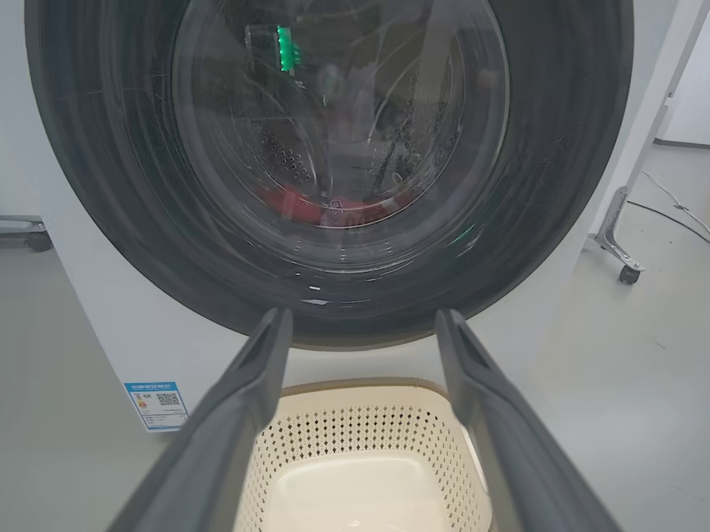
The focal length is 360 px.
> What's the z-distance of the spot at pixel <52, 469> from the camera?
It's 49.4 centimeters away.
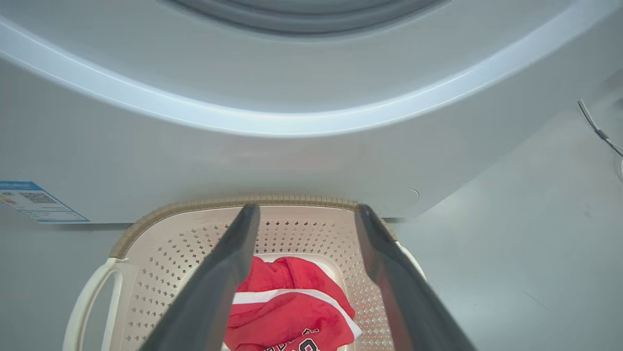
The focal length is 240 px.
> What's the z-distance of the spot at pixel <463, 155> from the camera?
It's 26.0 centimeters away.
